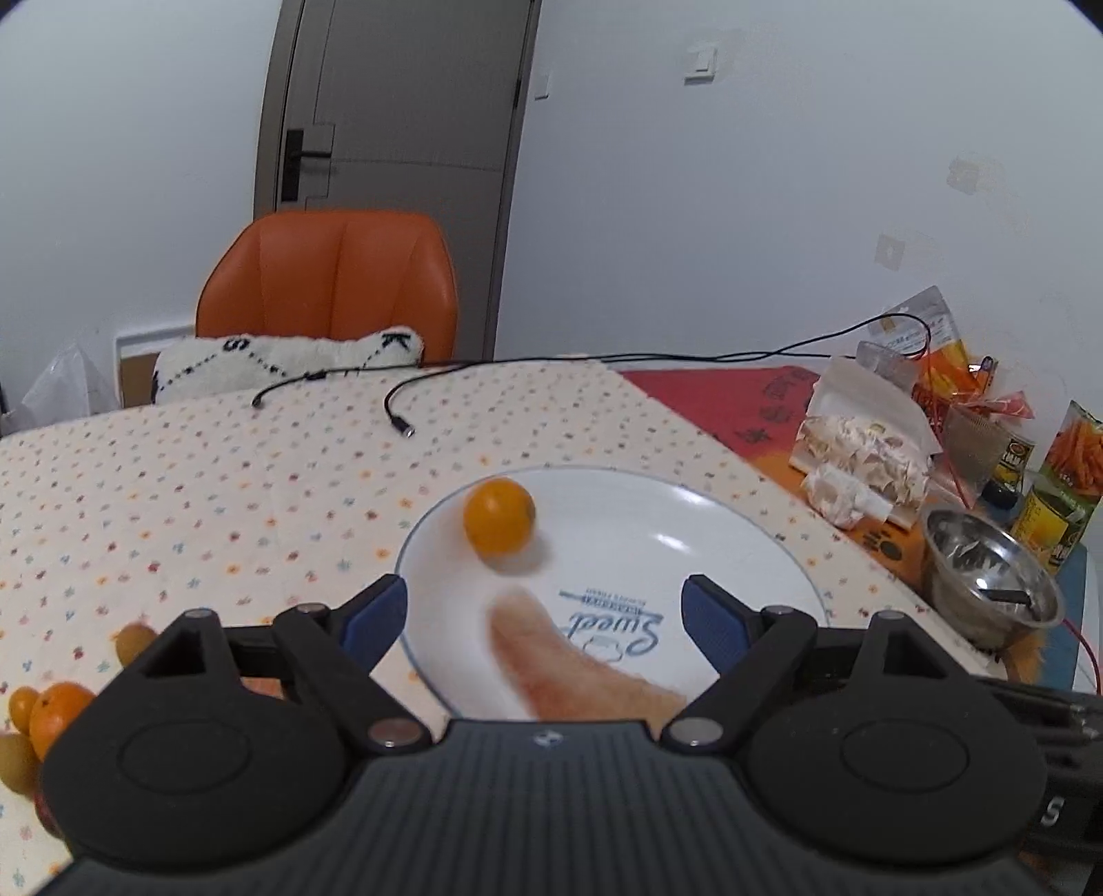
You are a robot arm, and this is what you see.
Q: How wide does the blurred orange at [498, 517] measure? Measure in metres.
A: Around 0.037 m, I'd say.
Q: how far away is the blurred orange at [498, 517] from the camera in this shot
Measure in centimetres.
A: 25.3 cm, roughly.
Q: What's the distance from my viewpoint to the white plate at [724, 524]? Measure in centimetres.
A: Roughly 28.8 cm from the viewpoint.
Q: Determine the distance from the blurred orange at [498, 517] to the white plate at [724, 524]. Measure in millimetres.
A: Looks like 133 mm.
